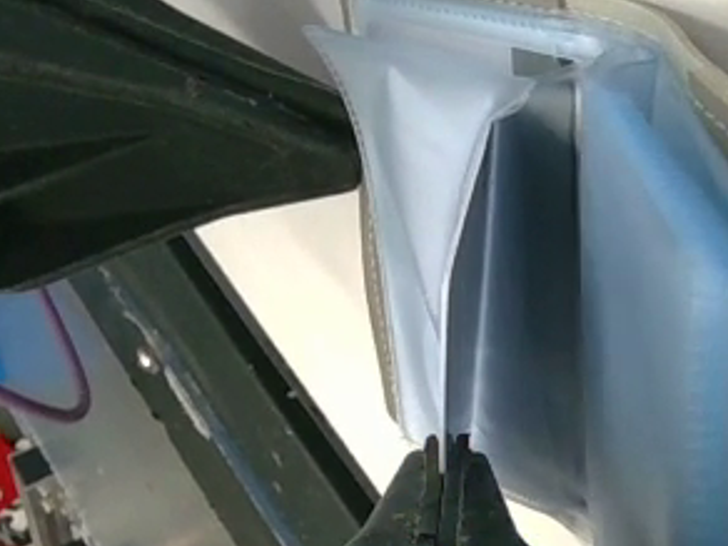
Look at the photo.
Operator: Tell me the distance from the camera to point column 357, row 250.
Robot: approx. 22.6 cm
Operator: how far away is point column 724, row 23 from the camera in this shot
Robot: approx. 11.8 cm
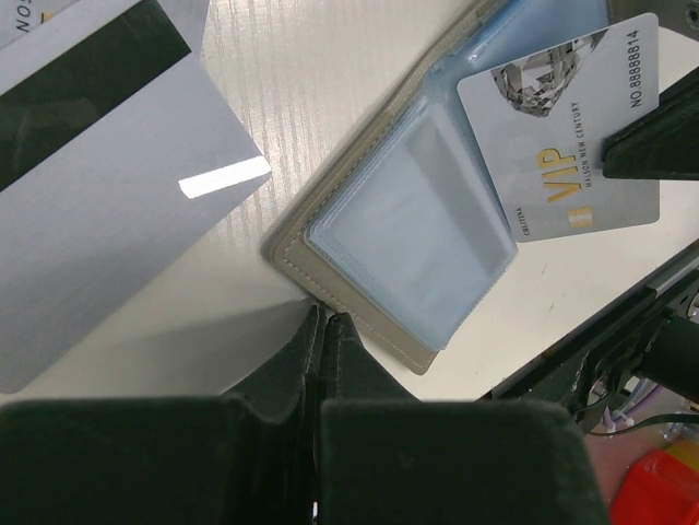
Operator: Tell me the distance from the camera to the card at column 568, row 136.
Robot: approx. 14.2 cm
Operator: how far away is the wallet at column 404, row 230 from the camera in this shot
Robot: approx. 15.0 cm
